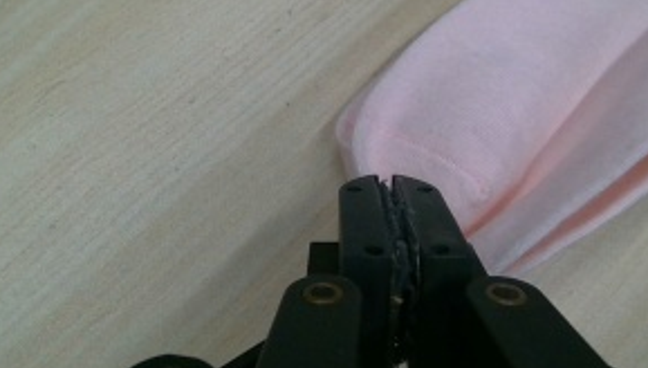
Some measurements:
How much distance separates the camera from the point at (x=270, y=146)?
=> ~0.13 meters.
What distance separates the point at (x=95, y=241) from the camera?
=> ~0.12 meters.
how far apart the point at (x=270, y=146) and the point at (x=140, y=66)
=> ~0.04 meters.
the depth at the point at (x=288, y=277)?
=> ~0.12 meters.
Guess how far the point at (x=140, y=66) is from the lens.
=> ~0.13 meters.
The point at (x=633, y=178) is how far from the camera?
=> ~0.13 meters.
